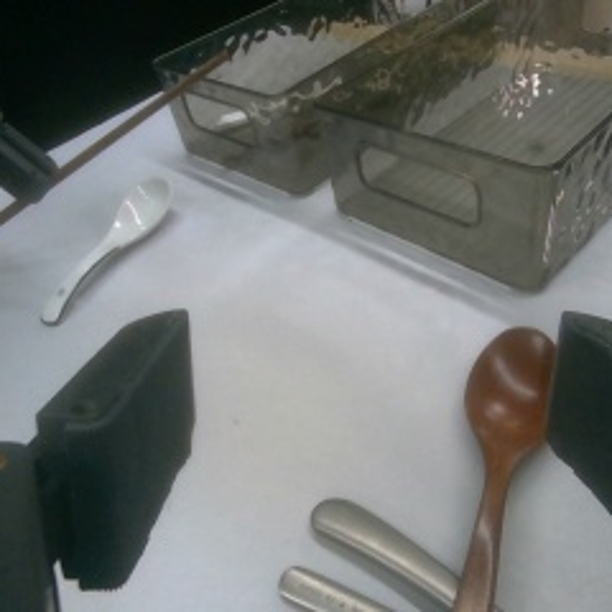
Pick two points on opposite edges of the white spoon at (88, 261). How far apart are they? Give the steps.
True size: about 12.0 cm
Endpoints: (45, 305), (166, 185)
Size in the image = sqrt((166 - 45)^2 + (305 - 185)^2) = 170 px
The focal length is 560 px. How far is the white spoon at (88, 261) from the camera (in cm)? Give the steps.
Depth = focal length * true size / size in the image = 560 * 12.0 / 170 = 39.5 cm
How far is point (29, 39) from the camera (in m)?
1.008
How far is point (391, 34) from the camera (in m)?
0.397
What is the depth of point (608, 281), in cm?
28.9
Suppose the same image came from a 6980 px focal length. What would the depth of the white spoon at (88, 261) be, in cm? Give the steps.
Depth = focal length * true size / size in the image = 6980 * 12.0 / 170 = 492.7 cm
